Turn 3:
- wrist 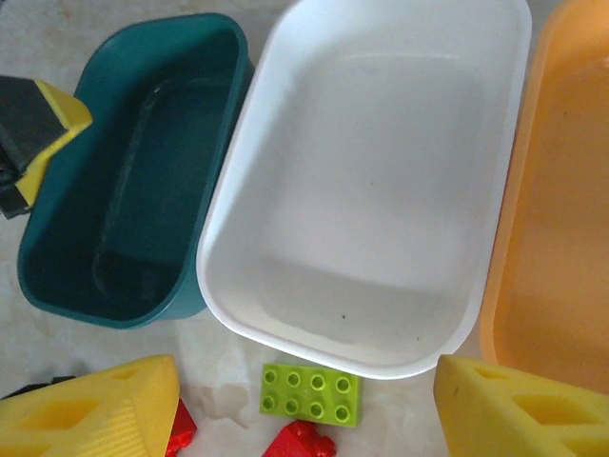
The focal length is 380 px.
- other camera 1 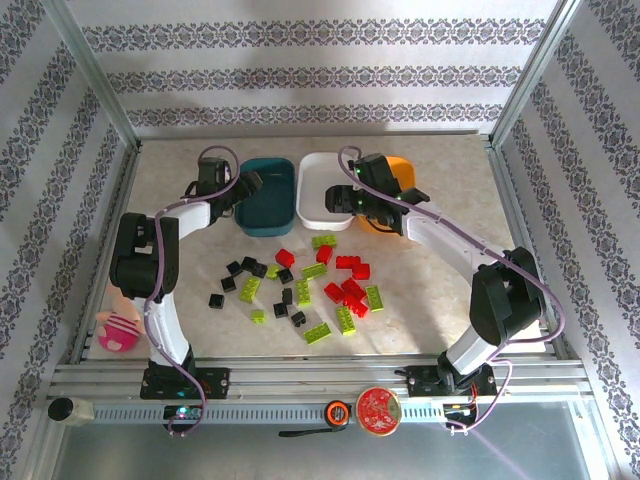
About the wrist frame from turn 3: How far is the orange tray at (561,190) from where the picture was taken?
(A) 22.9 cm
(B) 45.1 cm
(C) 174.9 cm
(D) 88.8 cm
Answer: A
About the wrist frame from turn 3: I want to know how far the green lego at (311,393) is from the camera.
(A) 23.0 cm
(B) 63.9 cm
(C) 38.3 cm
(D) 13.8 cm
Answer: A
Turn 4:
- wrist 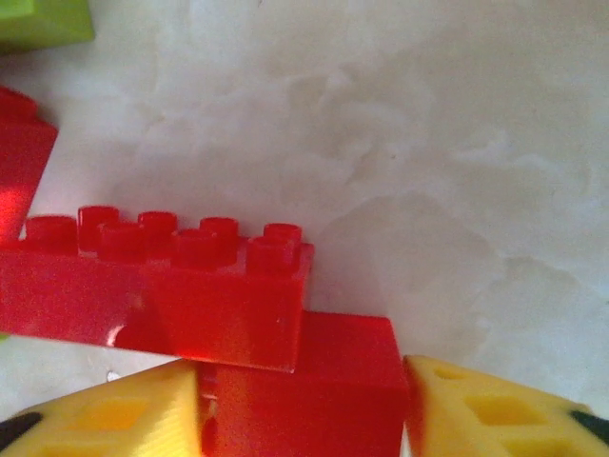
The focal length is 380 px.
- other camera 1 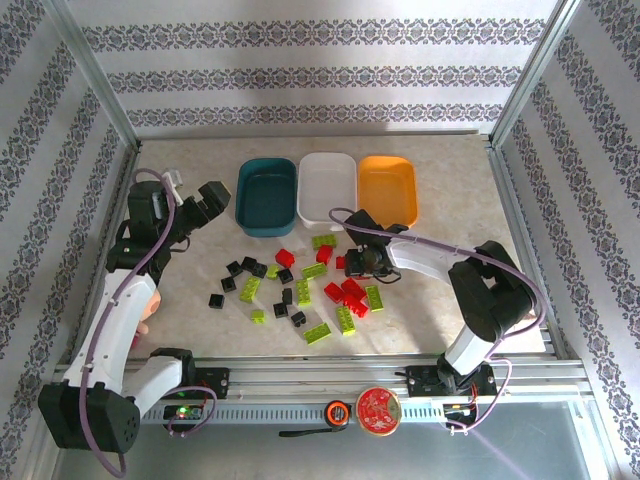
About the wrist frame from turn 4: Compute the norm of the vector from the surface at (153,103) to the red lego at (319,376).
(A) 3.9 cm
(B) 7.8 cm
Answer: B
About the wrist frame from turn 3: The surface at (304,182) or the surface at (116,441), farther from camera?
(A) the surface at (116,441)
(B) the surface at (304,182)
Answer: B
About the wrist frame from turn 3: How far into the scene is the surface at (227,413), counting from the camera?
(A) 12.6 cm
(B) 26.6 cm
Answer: B
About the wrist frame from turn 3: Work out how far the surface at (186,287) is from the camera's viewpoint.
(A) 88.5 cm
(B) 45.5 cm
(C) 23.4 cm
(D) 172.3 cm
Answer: C
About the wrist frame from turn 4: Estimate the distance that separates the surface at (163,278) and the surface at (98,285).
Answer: 1.3 cm
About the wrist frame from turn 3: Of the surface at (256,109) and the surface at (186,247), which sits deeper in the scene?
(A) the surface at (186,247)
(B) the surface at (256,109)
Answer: A
